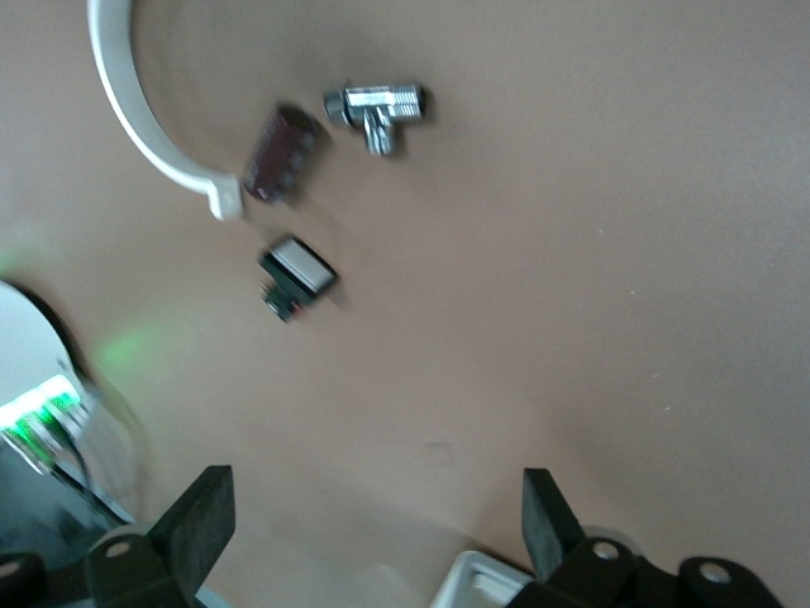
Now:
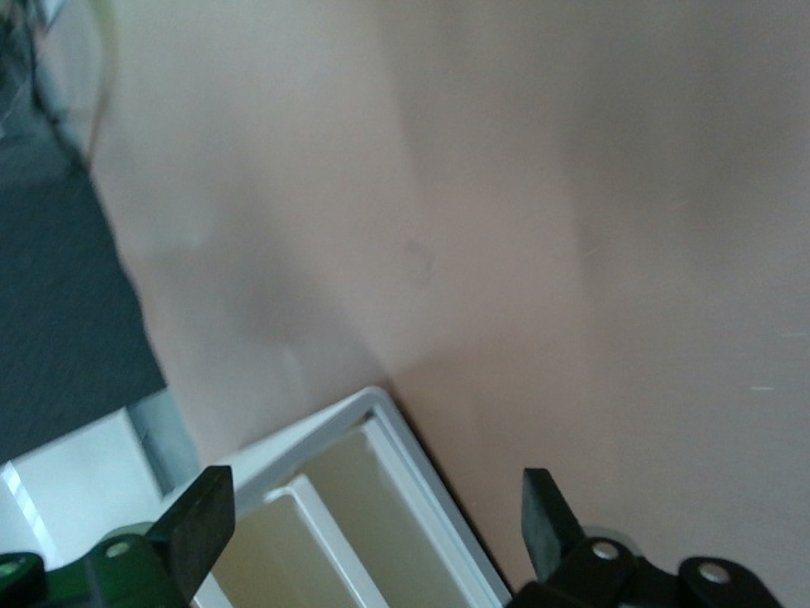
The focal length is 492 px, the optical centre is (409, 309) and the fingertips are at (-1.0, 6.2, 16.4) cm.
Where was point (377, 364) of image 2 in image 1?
[455, 533]
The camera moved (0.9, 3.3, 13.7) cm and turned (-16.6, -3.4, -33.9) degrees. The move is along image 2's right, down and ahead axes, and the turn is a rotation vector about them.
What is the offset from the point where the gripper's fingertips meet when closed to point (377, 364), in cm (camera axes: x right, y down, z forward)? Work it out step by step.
In image 1: (455, 533)
Lens distortion: small
Corrected for the turn = (455, 533) rotated by (16.6, 3.4, 33.9) degrees = (395, 381)
Parallax in x = 395 − 377 = 18 px
Pixels from centre = 395 − 409 = -14 px
Depth = (focal length × move right − pixels from centre × move ahead) ÷ parallax = (492 × 0.9 − (-14) × 13.7) ÷ 18 = (442.8 − (-191.8)) ÷ 18 = 634.6 ÷ 18 = 35.3 cm
Right of the camera = (x − centre x) × depth ÷ focal length = (377 − 409) × 35.3 ÷ 492 = -2.3 cm
Down from the camera = (y − centre y) × depth ÷ focal length = (364 − 309) × 35.3 ÷ 492 = 3.9 cm
From the fingertips = (right, down, depth) − fingertips = (-2.3, 3.9, 35.3) − (-1.0, 6.2, 16.4) = (-1.3, -2.3, 18.9) cm
Between the fingers? no
